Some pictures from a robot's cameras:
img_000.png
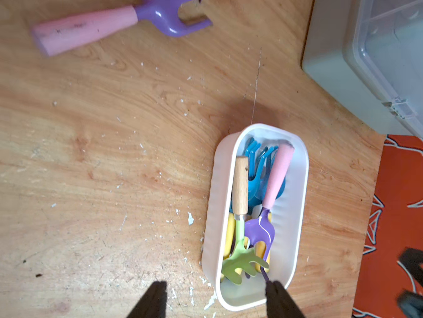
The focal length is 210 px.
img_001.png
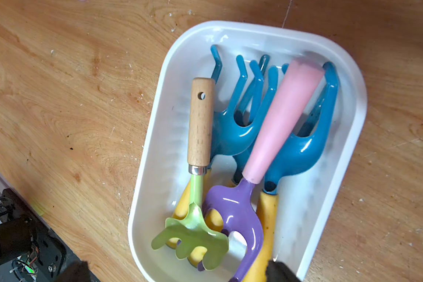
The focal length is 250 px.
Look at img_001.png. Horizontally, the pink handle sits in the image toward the right.
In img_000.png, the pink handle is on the left.
